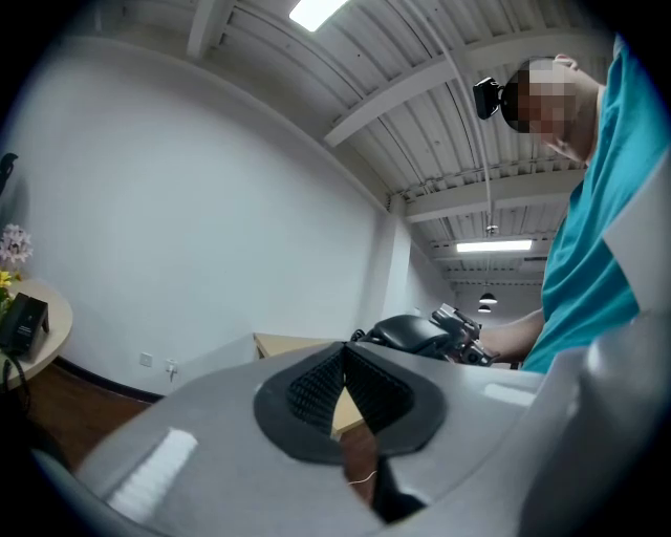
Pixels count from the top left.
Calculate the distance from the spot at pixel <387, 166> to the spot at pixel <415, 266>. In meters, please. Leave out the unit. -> 1.84
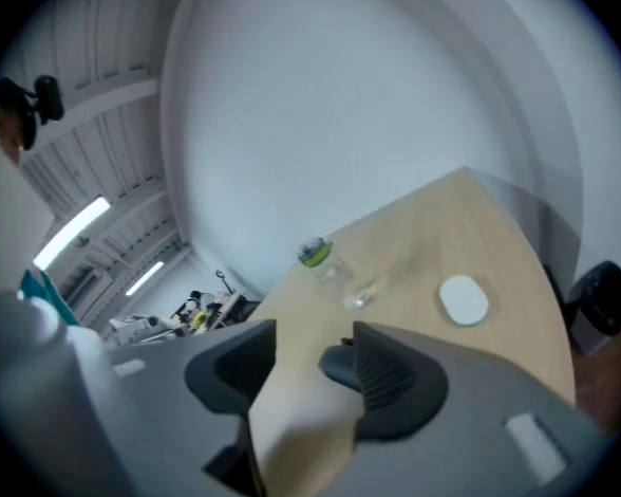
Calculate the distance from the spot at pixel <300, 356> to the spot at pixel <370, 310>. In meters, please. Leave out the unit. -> 0.18
